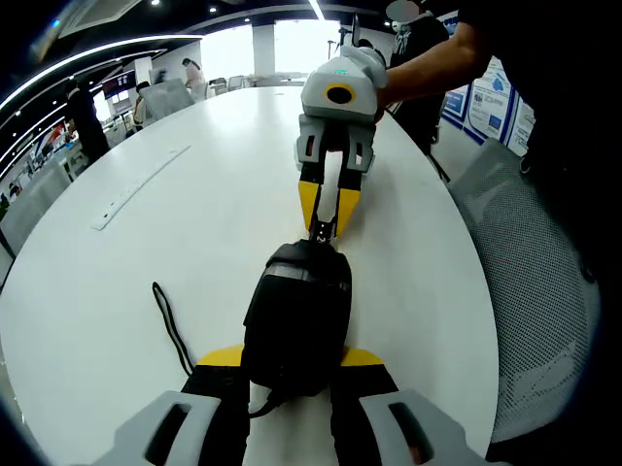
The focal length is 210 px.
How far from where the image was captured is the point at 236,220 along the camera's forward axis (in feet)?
0.772

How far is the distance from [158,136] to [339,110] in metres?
0.695

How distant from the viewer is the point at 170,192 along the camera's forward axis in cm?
27.9

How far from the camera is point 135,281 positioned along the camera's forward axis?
0.572ft

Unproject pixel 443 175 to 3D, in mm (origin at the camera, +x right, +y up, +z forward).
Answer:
(1558, 769, 1743)

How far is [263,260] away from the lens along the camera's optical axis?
200 millimetres

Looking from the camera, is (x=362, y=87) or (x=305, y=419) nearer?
(x=305, y=419)

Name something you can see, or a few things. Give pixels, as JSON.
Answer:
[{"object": "grey mesh chair", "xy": [536, 292]}]

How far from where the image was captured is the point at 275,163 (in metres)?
0.329

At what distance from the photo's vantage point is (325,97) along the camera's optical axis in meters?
0.156

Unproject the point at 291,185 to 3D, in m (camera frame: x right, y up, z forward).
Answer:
(-0.013, 0.085, 0.284)

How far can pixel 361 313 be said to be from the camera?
16.6 centimetres

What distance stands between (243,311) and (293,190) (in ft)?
0.580

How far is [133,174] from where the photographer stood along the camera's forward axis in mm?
341

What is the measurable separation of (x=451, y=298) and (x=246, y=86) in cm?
591.9

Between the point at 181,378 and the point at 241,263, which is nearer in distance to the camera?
the point at 181,378

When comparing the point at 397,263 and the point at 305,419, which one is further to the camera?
the point at 397,263

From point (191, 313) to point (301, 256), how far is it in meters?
0.130
